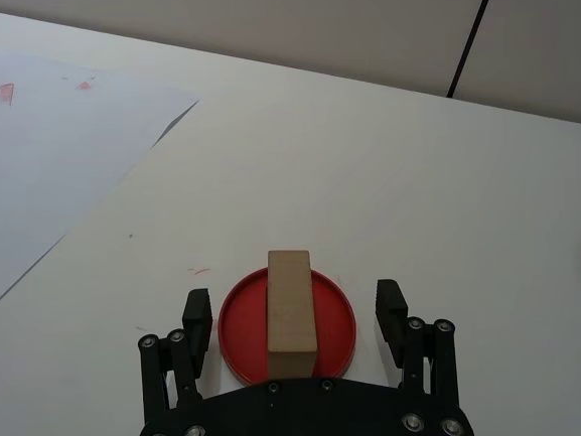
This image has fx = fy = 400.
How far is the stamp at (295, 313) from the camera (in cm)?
16.0
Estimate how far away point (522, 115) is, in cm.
32.3
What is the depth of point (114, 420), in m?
0.16
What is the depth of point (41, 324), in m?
0.19
